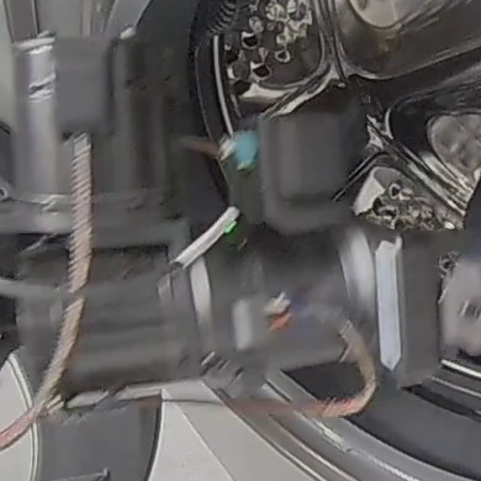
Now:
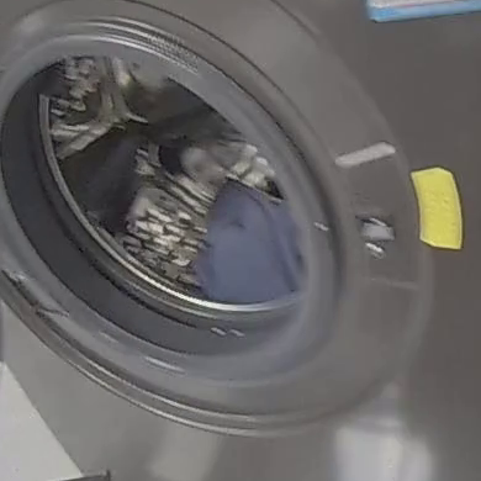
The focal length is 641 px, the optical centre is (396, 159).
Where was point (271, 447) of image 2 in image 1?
out of view
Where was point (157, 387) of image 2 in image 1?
out of view
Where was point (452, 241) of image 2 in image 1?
out of view
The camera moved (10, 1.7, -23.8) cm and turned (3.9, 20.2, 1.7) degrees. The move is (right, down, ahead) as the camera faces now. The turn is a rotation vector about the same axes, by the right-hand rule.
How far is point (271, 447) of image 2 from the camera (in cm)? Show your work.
In image 1: out of view, so can't triangulate
Estimated depth ~ 57.0 cm
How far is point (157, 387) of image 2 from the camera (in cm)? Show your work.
In image 1: out of view, so can't triangulate
Estimated depth ~ 58.1 cm
